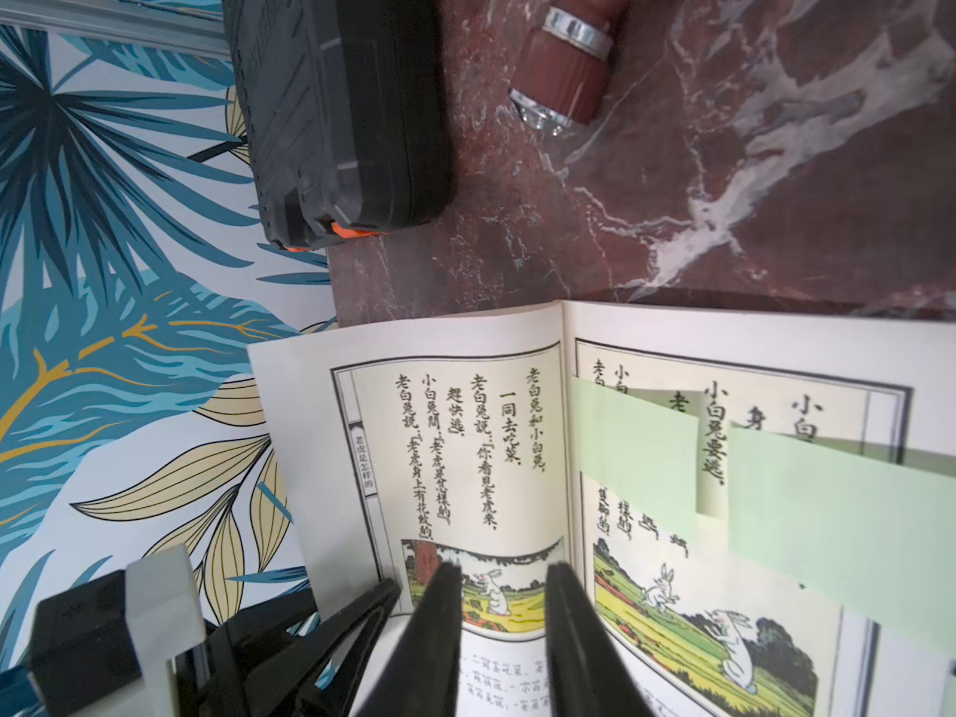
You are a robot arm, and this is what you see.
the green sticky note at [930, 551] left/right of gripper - right
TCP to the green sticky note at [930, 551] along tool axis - 2.0 cm
